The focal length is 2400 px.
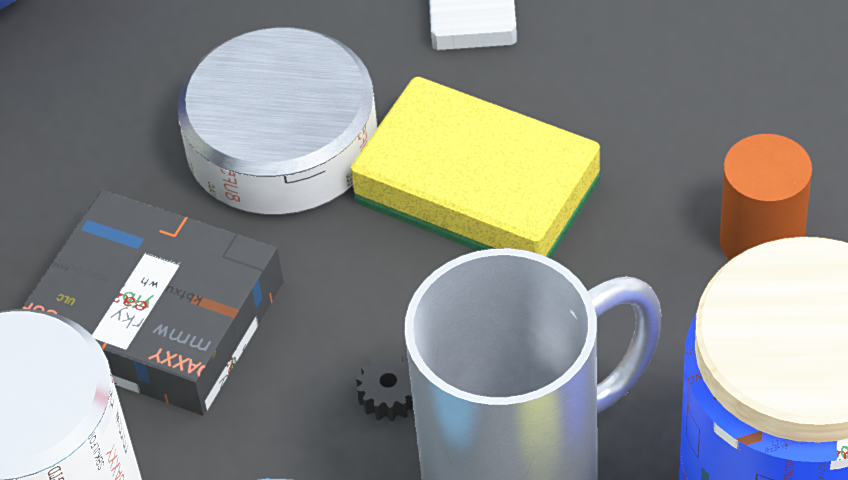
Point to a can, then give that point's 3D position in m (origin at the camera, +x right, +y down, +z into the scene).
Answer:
(276, 120), at (-0.063, -0.051, 1.025)

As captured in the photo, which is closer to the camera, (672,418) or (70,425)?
(70,425)

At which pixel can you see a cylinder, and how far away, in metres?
(763, 193), 0.967 metres

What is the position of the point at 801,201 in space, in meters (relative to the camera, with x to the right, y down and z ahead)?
(0.153, -0.016, 0.974)

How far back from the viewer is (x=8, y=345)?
867 millimetres

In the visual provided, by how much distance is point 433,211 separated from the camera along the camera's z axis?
1.012m

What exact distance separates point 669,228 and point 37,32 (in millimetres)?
313

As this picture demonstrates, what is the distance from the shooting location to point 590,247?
1017 millimetres

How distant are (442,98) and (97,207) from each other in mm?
156

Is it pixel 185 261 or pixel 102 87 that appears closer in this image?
pixel 185 261

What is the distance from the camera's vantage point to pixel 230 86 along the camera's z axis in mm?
1038

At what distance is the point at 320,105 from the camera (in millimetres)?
1028

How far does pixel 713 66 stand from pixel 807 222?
97 millimetres

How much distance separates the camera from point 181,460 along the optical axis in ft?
3.160

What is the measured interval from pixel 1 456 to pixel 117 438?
1.95 inches

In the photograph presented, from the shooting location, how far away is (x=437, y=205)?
1007 mm

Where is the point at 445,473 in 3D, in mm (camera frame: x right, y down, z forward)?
(8, 87, 891)

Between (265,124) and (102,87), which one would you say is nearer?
(265,124)

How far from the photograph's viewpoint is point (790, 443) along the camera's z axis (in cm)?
81.8
